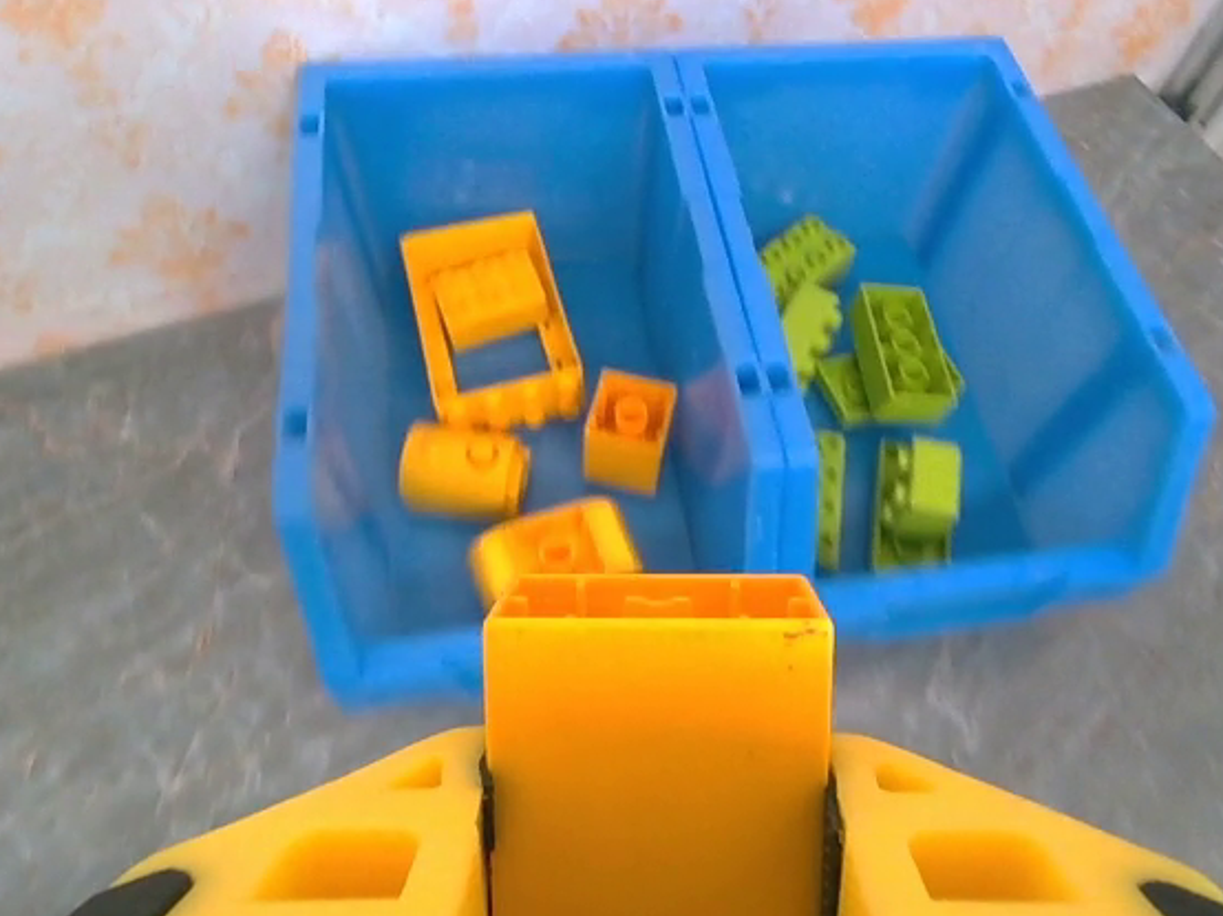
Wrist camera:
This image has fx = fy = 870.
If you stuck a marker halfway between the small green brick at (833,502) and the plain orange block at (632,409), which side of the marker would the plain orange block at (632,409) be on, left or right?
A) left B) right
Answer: A
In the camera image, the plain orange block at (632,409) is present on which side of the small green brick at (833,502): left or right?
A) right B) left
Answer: B
